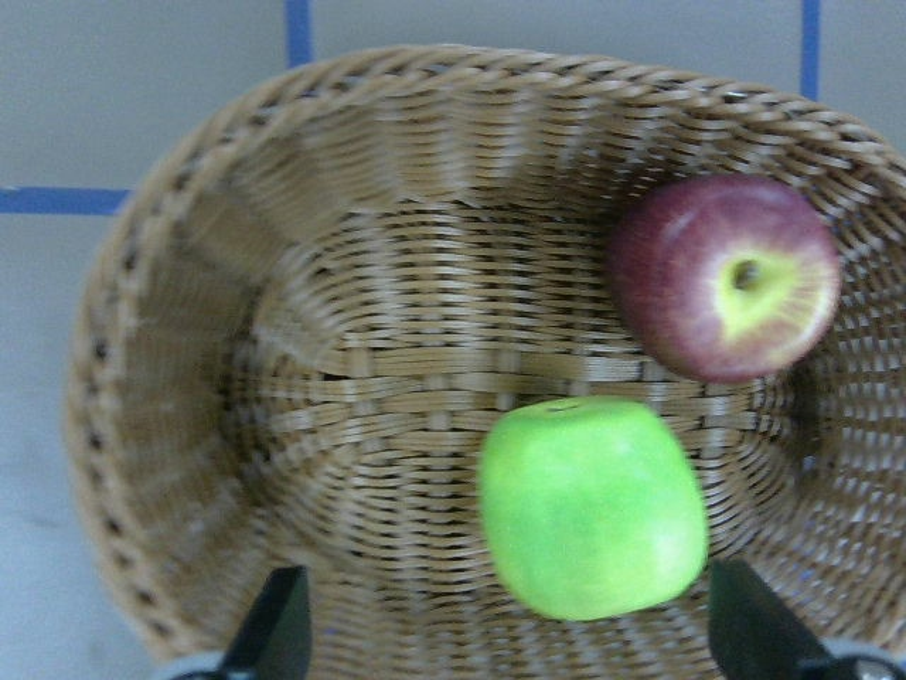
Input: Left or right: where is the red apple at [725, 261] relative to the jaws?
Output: right
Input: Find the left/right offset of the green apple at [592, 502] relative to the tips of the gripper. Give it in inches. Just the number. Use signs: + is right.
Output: 1.3
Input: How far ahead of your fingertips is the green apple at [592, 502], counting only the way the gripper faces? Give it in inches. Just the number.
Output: 2.2
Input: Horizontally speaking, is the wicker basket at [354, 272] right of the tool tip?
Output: No.
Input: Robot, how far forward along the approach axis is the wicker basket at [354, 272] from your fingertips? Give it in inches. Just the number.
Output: 4.4
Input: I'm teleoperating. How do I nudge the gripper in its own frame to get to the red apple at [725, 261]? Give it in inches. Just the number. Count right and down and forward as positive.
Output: [3.2, -3.1, 2.9]
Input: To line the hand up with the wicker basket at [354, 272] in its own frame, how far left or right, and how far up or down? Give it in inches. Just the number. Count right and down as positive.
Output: [-2.1, -3.0]
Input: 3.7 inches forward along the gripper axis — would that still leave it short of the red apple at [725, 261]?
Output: No.
